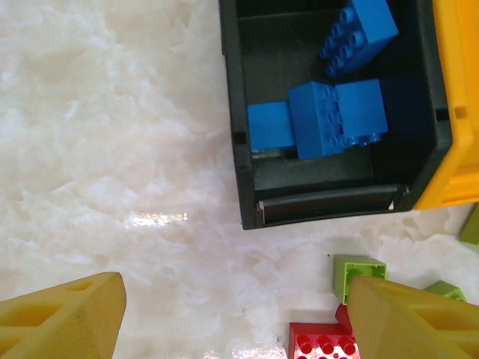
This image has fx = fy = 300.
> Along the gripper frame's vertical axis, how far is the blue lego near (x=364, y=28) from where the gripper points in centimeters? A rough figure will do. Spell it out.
Up by eight centimetres.
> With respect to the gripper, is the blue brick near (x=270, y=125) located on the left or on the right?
Right.
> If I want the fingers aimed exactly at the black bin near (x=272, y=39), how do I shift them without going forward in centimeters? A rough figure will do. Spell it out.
Right by three centimetres; up by seven centimetres.
